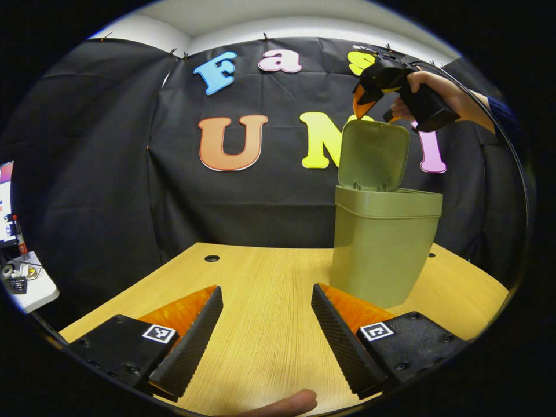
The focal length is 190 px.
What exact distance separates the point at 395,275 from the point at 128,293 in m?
0.59

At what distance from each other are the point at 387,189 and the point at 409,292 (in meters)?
0.29

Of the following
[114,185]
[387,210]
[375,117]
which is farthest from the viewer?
[375,117]

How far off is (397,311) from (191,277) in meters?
0.52

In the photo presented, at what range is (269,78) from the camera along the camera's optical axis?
0.68 meters

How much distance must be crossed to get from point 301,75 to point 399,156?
694 mm

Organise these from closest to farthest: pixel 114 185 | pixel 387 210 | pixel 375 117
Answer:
pixel 387 210
pixel 114 185
pixel 375 117

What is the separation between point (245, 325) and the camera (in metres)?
0.28

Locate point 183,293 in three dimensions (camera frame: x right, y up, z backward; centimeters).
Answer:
(-22.3, -23.0, -35.8)

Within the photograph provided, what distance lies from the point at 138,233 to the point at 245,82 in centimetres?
91.1

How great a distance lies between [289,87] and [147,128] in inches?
27.03

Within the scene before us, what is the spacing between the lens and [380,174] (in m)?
0.40

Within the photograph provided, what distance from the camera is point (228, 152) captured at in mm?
708

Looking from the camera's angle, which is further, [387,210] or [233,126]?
[233,126]

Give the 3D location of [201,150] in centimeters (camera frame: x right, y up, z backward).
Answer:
(-31.6, 27.8, -69.0)

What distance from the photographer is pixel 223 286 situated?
41.3cm

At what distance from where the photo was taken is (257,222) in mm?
741

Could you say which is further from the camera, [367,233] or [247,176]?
[247,176]

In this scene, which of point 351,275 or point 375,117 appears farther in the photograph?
point 375,117

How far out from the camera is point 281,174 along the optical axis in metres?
0.72

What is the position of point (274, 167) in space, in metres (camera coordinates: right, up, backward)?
(-0.012, 0.188, -0.722)

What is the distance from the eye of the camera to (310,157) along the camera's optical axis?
28.30 inches

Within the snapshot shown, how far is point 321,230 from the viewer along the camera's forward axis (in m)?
0.73
